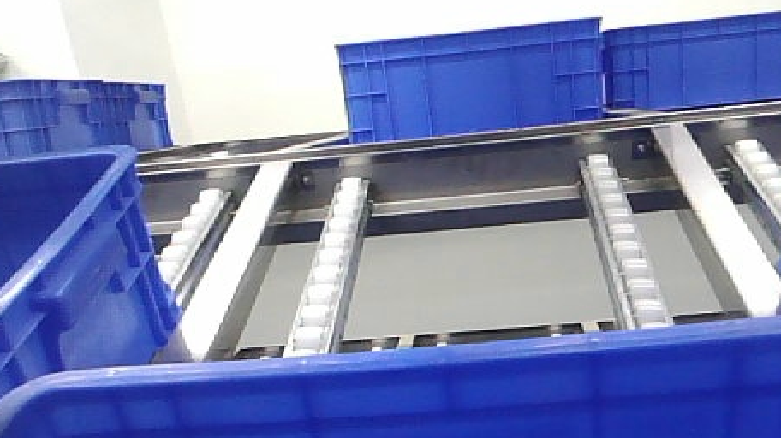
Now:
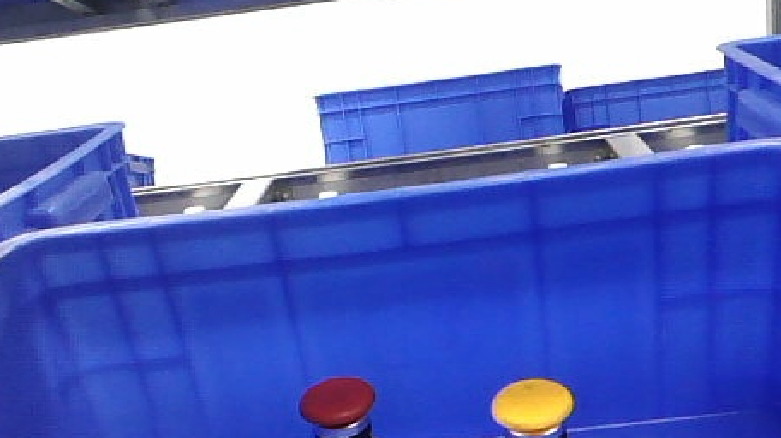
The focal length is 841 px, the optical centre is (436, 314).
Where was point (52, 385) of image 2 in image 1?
out of view
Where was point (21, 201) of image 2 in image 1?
[27, 288]
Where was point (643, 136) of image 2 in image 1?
[691, 126]
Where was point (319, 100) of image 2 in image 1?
[340, 49]
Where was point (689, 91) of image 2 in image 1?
[735, 36]
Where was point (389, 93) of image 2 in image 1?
[416, 44]
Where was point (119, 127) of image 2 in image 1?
[130, 156]
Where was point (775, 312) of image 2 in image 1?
out of view
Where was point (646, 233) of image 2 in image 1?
[720, 405]
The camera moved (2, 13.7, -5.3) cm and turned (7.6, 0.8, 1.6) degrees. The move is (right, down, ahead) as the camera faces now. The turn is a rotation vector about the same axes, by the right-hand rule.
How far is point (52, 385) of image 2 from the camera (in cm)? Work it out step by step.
In image 1: out of view, so can't triangulate
Depth ~ 46.5 cm
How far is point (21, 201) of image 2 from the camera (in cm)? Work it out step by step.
In image 1: (27, 288)
Lens distortion: small
Without the rotation = (27, 288) rotated by (-7.6, -0.8, -1.6) degrees = (11, 412)
Shift in y = 412 - 201 = 211 px
Pixels from centre = 412 - 314 = 98 px
Depth = (focal length * move down - pixels from centre * move ahead) / shift = (841 * 13.7 - 98 * (-5.3)) / 211 = (11521.7 - (-519.4)) / 211 = 12041.1 / 211 = 57.1 cm
